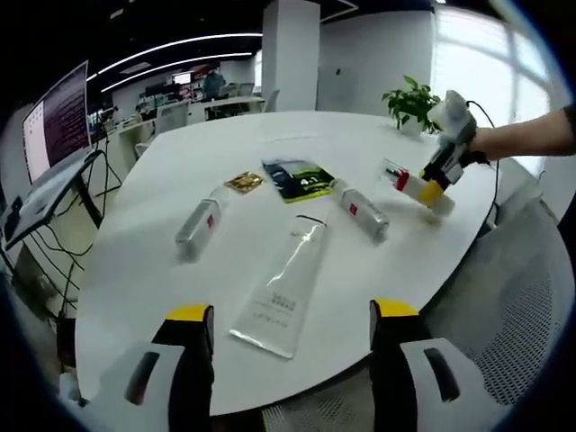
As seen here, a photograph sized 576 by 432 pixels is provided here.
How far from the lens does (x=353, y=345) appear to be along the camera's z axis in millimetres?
144

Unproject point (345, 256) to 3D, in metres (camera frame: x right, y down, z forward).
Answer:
(0.066, 0.051, 0.230)

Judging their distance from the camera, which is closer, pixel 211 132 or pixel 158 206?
pixel 158 206

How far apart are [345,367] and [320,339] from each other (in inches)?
1.48

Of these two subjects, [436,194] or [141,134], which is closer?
[436,194]

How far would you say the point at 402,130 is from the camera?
879 millimetres

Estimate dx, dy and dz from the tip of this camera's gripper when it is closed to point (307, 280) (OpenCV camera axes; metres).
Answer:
(0.018, 0.016, 0.066)

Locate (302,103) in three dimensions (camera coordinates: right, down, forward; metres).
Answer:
(0.177, -1.876, 2.795)

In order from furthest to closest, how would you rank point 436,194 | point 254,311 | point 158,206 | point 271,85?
point 271,85
point 158,206
point 436,194
point 254,311

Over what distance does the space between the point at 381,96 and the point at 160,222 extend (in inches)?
125.29

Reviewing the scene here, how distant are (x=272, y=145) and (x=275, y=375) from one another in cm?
54.9

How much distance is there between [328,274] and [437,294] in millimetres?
154

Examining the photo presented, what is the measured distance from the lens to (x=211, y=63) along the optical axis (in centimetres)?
399.5

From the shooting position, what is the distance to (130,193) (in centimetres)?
33.7

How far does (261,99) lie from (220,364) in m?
2.72

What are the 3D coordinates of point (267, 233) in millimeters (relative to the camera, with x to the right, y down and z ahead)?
(-33, 23, 258)

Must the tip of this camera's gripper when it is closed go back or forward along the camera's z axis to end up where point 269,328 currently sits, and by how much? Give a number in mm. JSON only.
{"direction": "forward", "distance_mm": 33}

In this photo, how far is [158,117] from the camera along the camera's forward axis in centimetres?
117.6

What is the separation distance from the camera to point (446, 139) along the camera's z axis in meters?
0.24

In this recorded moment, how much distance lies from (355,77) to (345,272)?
11.532ft

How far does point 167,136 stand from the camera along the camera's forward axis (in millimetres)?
749

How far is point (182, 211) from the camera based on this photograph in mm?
291

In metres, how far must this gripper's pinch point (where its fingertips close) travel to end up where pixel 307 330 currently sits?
0.07

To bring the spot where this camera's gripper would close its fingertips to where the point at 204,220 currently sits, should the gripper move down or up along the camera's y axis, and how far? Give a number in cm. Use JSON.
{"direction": "up", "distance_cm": 4.6}

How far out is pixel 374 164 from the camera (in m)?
0.47

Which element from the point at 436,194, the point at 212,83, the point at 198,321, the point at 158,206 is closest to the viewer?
the point at 198,321
